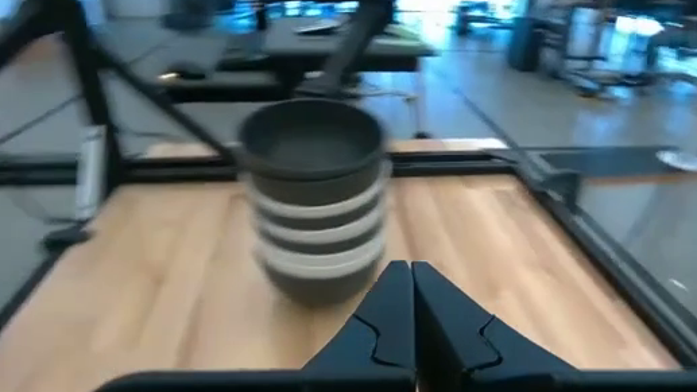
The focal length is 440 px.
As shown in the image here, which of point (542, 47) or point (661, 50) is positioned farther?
point (542, 47)

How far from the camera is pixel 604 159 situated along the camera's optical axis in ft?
9.996

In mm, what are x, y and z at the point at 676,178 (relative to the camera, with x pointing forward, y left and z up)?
(2788, -2204, 119)

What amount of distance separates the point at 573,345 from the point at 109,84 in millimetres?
825

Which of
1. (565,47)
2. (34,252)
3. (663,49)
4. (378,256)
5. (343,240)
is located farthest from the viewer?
(565,47)

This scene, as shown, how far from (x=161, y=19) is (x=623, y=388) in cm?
580.5

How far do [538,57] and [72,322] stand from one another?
18.500 ft

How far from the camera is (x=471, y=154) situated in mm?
879

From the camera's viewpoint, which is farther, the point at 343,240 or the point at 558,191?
the point at 558,191

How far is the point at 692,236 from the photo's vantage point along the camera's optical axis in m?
2.200

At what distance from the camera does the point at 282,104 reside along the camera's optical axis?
483 millimetres

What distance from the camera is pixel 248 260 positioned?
60.2 cm

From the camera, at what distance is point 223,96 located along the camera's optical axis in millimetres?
1166

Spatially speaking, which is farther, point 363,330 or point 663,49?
point 663,49

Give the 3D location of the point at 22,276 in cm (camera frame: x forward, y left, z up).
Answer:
(57.0, 41.0, -10.2)

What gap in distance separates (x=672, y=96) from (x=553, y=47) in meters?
1.370

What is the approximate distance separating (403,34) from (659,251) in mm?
1799

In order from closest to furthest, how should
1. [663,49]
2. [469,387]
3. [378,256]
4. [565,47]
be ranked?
1. [469,387]
2. [378,256]
3. [663,49]
4. [565,47]

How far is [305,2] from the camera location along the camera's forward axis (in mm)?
549

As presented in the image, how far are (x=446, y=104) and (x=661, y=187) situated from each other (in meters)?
1.937

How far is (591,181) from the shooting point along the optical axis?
2.753 metres

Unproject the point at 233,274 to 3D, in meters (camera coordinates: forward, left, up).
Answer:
(0.576, 0.148, -0.102)

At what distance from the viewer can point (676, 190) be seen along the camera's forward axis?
8.661ft
